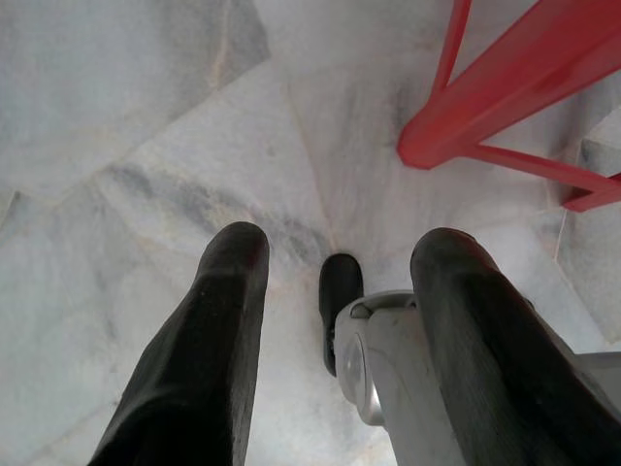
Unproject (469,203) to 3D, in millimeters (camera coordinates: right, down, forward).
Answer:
(259, -52, 657)

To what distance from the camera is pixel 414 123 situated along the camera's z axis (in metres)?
0.58

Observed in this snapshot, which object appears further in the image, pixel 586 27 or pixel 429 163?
pixel 429 163

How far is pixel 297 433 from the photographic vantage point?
650mm

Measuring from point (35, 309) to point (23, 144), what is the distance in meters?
0.27

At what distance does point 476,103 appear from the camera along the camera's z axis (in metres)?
0.42

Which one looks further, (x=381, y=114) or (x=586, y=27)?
(x=381, y=114)

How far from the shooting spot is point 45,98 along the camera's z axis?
2.136 ft

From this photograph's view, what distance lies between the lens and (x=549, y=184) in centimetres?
66.2

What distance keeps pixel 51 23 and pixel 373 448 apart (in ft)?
2.88

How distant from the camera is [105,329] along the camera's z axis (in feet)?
2.14

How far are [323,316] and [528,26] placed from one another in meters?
0.46

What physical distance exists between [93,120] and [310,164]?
36.7cm

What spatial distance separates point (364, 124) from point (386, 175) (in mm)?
91

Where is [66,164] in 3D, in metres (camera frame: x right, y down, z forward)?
(-0.408, -0.116, 0.651)

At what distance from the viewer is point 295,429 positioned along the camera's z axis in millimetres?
650

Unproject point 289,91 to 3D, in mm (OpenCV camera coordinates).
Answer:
(-39, -236, 652)

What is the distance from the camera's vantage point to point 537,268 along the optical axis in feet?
2.18

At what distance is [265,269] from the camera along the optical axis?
0.11m

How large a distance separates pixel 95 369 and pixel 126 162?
34.5 cm

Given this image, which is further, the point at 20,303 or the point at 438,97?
the point at 20,303

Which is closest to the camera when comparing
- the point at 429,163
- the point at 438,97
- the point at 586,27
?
the point at 586,27

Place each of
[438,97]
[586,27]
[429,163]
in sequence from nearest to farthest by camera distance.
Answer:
[586,27] < [438,97] < [429,163]
